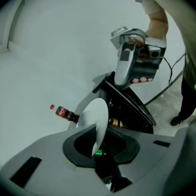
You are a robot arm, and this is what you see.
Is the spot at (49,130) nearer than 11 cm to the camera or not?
no
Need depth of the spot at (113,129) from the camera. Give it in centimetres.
8.0 cm
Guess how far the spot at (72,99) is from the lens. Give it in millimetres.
497 mm
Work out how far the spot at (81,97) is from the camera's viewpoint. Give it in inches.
22.2 in
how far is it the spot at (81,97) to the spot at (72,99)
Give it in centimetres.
9.2 cm
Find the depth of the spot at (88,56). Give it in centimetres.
46.1 cm
